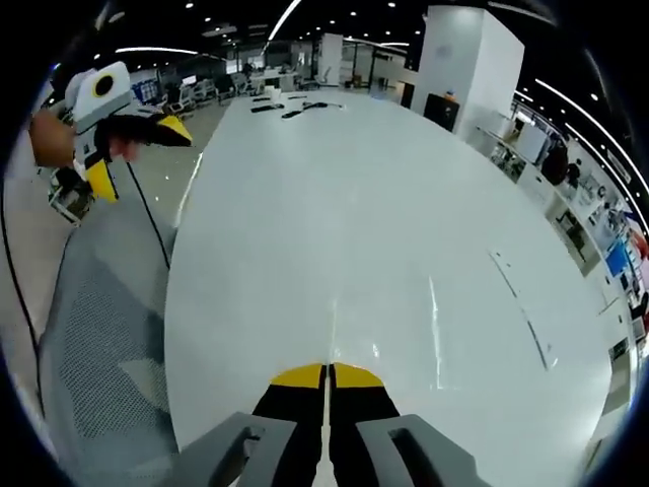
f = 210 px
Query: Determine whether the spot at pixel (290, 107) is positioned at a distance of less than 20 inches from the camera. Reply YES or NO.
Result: NO
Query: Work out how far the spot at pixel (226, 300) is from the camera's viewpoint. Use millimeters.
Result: 257 millimeters from the camera.
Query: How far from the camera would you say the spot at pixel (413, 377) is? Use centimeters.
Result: Somewhere near 21.3 centimeters.
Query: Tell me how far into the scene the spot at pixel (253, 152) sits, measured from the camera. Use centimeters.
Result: 50.7 centimeters from the camera.
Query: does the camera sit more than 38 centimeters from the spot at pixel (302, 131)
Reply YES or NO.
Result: YES
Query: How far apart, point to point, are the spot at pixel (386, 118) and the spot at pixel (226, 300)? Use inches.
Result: It's about 41.1 inches.
